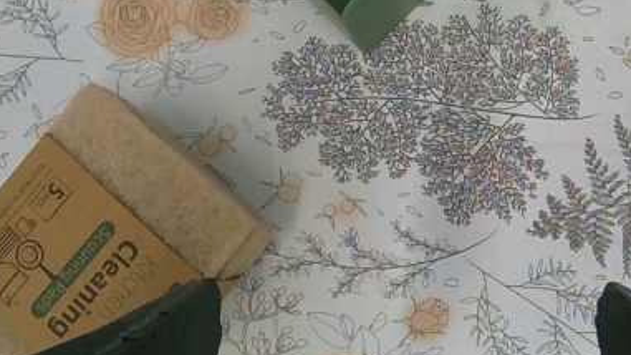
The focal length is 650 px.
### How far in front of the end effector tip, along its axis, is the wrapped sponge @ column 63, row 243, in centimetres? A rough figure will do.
8 centimetres.

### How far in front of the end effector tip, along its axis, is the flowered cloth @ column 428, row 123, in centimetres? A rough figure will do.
16 centimetres.

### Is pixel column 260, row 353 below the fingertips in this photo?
Yes.

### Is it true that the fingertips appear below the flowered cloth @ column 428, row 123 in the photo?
Yes.

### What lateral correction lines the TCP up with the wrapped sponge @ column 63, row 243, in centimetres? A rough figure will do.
Left: 15 centimetres.

